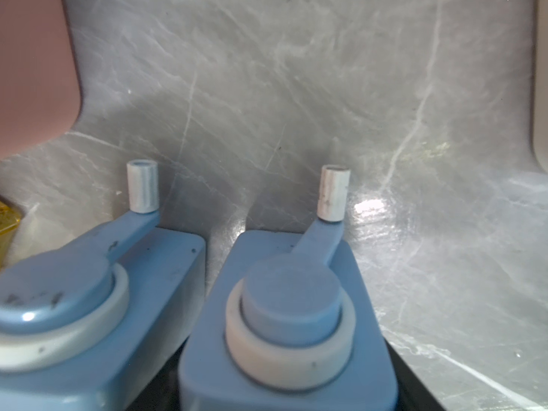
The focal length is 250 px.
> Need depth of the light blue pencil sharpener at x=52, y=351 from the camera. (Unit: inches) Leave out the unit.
2.5
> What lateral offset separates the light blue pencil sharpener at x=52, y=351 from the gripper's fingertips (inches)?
left by 2.3
